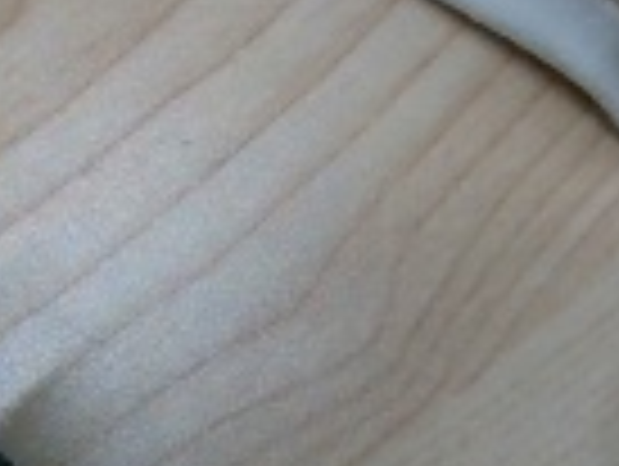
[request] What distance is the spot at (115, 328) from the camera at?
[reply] Somewhere near 11.1 cm.
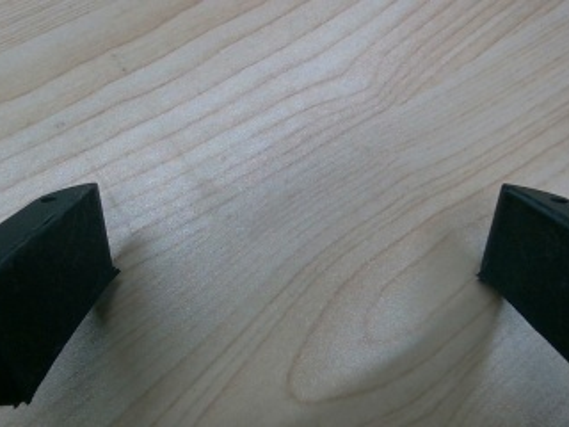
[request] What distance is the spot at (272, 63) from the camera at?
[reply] Somewhere near 12.5 cm.
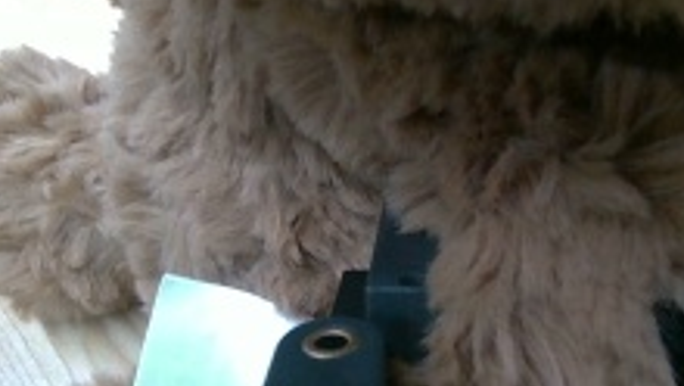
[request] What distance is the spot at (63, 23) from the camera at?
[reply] Somewhere near 31.1 cm.
